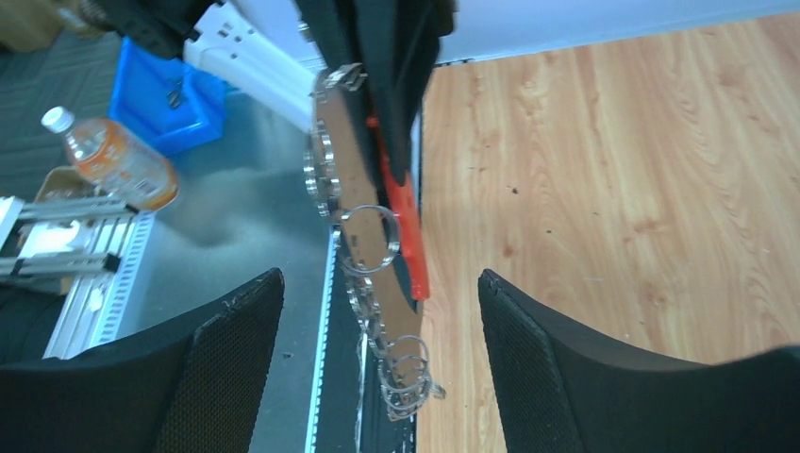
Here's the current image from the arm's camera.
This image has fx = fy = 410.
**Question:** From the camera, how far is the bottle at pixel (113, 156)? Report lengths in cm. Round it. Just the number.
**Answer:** 59

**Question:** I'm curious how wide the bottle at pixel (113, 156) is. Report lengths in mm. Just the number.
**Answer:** 98

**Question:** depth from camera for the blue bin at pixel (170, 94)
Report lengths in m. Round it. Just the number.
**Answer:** 0.81

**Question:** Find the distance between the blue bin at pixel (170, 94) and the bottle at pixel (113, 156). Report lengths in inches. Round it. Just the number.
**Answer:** 11

